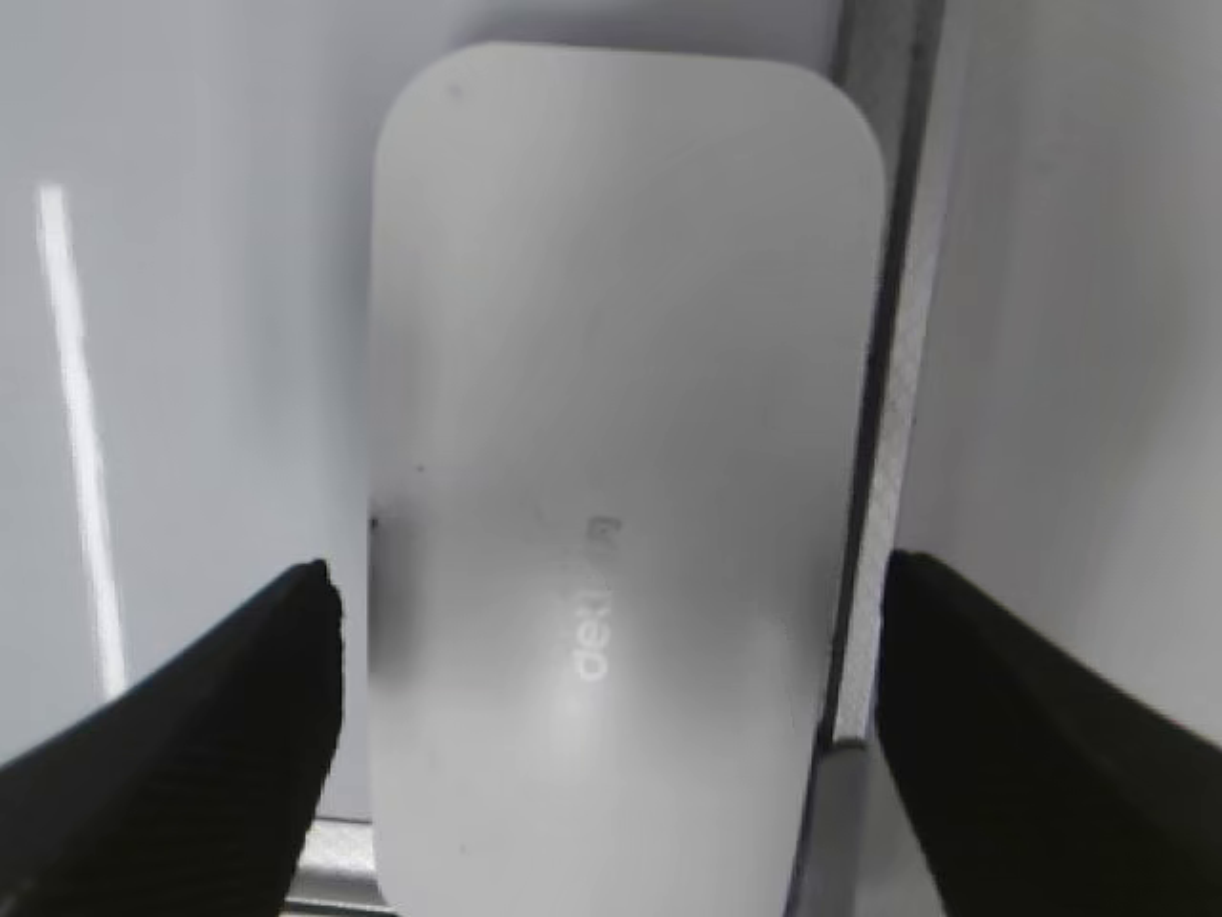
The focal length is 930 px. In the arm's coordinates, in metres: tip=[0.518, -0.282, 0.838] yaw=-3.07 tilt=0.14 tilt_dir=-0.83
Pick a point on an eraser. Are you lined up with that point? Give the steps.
Eraser: pixel (623, 516)
Where the gripper would land: (609, 595)
Error right in the picture ≈ 0.002 m
Error up in the picture ≈ 0.011 m
Picture right, in the arm's axes = (cos(yaw), sin(yaw)) = (cos(-3.07), sin(-3.07)) = (-0.997, -0.072)
Picture up, in the arm's axes = (-sin(yaw), cos(yaw)) = (0.072, -0.997)
Move = error right × picture right + error up × picture up = 0.002 × (-0.997, -0.072) + 0.011 × (0.072, -0.997) = (-0.001, -0.011) m
Goal = tip + move = (0.518, -0.282) + (-0.001, -0.011) = (0.517, -0.293) m
Distance to move = √((-0.001)² + (-0.011)²) = 0.011 m
Lined up (within 0.02 m)? 0.011 < 0.02, so yes
